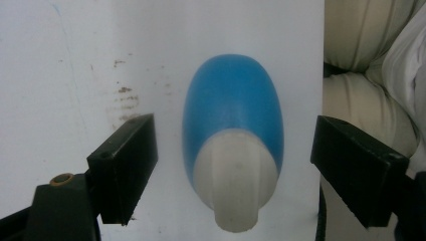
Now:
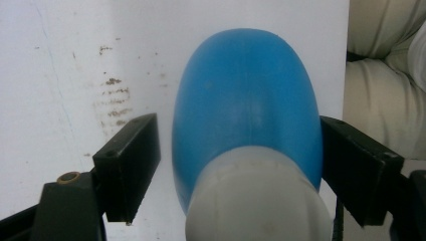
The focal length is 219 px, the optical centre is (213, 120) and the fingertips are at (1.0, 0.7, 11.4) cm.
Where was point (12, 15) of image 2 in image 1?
[42, 34]
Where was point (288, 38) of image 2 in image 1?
[266, 62]
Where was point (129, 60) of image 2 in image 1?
[139, 72]
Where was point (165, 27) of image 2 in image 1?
[170, 45]
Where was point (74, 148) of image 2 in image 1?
[87, 148]
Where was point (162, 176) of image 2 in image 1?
[160, 176]
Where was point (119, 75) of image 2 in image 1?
[130, 85]
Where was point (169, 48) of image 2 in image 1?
[173, 63]
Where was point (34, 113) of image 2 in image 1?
[53, 117]
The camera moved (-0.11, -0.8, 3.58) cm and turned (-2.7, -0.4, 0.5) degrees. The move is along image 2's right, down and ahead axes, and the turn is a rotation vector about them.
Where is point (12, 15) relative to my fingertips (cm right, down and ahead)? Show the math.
In image 1: (42, 34)
Lens distortion: small
With the camera's turn undone = (42, 34) rotated by (2.7, 0.4, -0.5) degrees = (40, 24)
Disparity in x = 40 − 12 = 28 px
Pixels from centre = 40 − 213 = -173 px
Depth = (focal length × move right − pixels from centre × move ahead) ÷ disparity = (219 × (-0.11) − (-173) × 3.58) ÷ 28 = (-24.09 − (-619.34)) ÷ 28 = 595.25 ÷ 28 = 21.3 cm
Right of the camera ≈ -19.7 cm
Down from the camera ≈ -10.3 cm
Offset = (right, down, depth) − fingertips = (-19.7, -10.3, 21.3) − (1.0, 0.7, 11.4) = (-20.7, -11.0, 9.9) cm
Would closing now pinch that exact spot? no
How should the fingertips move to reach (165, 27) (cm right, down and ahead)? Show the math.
In image 1: (170, 45)
Lens distortion: small
With the camera's turn undone = (170, 45) rotated by (2.7, 0.4, -0.5) degrees = (170, 34)
Disparity in y = 34 − 27 = 7 px, too small to triangulate
Depth ≈ 21.3 cm
Right of the camera = (x − centre x) × depth ÷ focal length = (165 − 213) × 21.3 ÷ 219 = -4.7 cm
Down from the camera = (y − centre y) × depth ÷ focal length = (27 − 120) × 21.3 ÷ 219 = -9.0 cm
Offset = (right, down, depth) − fingertips = (-4.7, -9.0, 21.3) − (1.0, 0.7, 11.4) = (-5.7, -9.7, 9.9) cm
Would closing now pinch that exact spot? no
